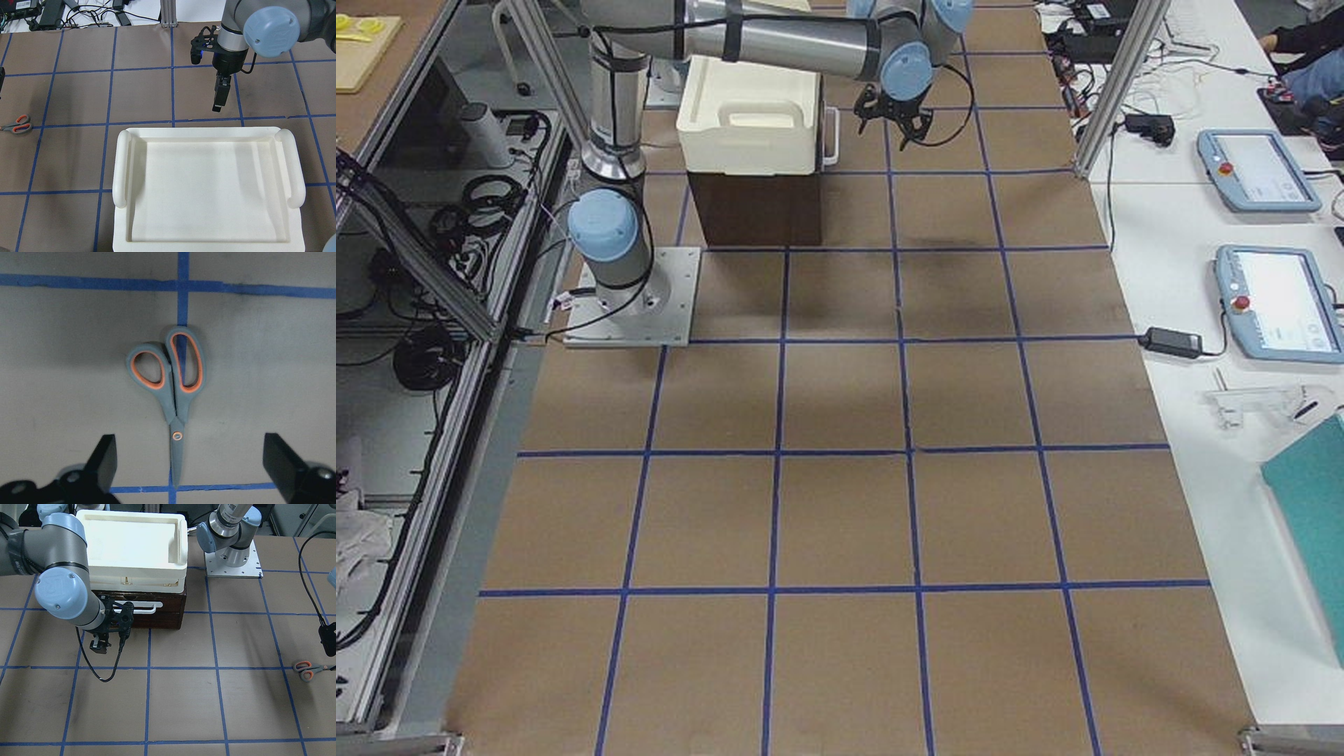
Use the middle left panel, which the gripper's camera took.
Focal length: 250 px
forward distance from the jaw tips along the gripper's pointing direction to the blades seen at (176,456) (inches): 5.0
